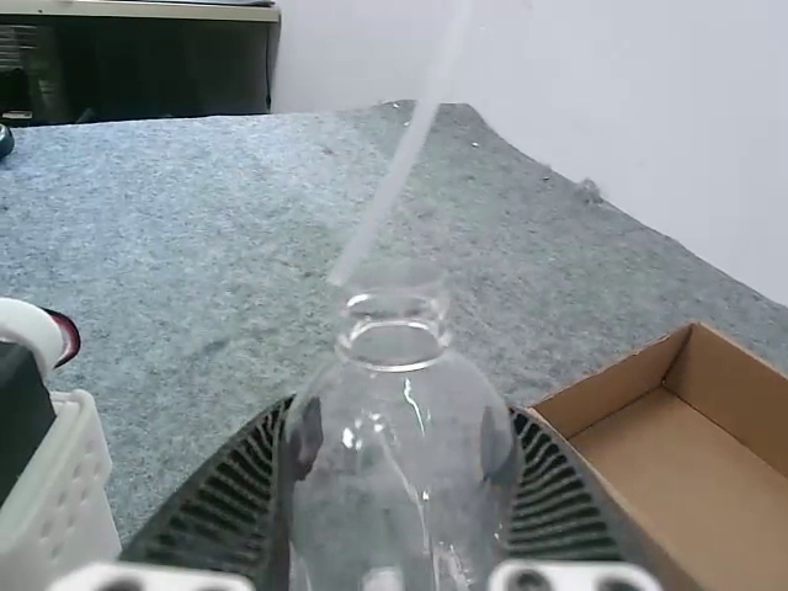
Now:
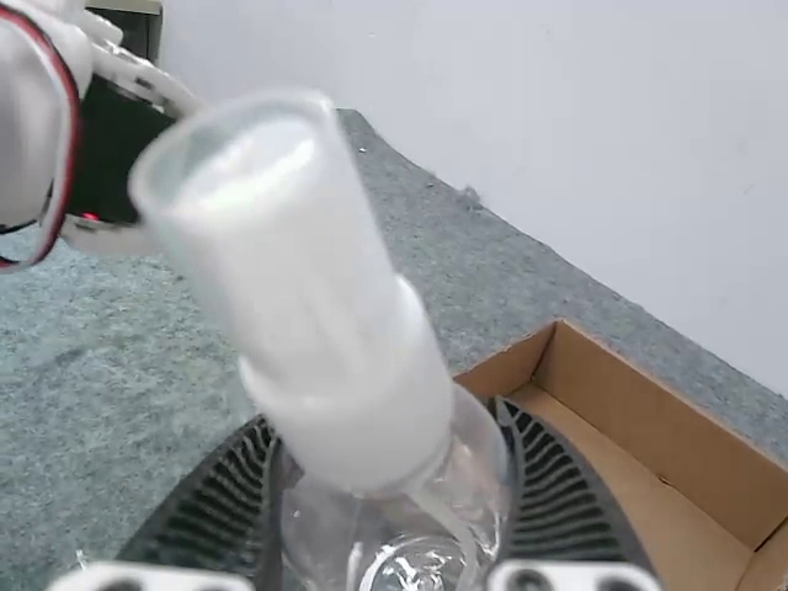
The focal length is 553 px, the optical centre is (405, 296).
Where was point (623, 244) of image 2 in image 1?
[766, 238]
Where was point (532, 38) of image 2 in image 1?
[661, 19]
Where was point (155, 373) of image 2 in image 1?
[289, 365]
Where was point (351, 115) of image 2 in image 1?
[463, 109]
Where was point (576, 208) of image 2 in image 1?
[710, 199]
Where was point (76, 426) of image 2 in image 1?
[224, 411]
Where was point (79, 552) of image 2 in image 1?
hidden
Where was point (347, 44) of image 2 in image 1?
[460, 39]
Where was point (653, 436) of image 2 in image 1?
out of view
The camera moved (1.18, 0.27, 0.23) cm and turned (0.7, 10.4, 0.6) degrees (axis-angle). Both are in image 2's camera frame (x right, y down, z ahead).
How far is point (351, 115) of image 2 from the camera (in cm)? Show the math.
In image 1: (463, 109)
Lens distortion: small
With the camera's turn undone = (463, 109) rotated by (-0.7, -10.4, -0.6) degrees = (360, 117)
Parallax in x = 360 − 351 = 9 px, too small to triangulate
Depth ≈ 77.2 cm
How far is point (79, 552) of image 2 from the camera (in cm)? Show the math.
In image 1: hidden, so can't triangulate
Depth ≈ 22.2 cm
